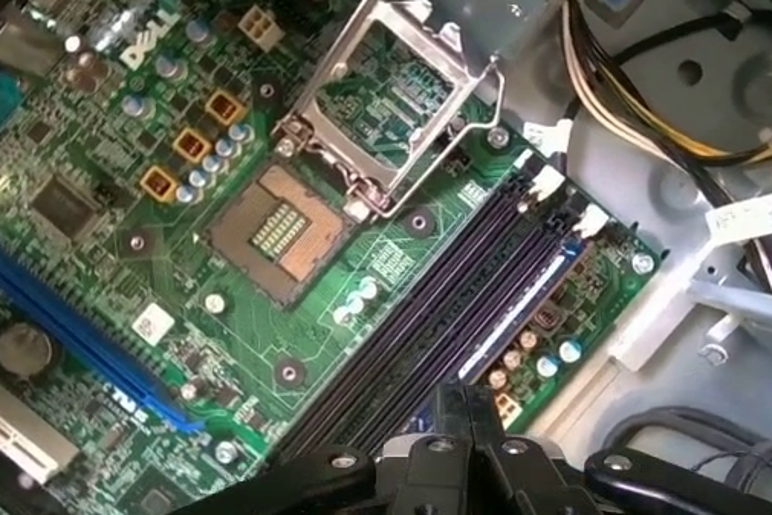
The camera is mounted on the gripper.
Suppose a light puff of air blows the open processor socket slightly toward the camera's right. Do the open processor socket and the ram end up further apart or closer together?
closer together
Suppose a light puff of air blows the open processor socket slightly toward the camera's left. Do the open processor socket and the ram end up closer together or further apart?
further apart
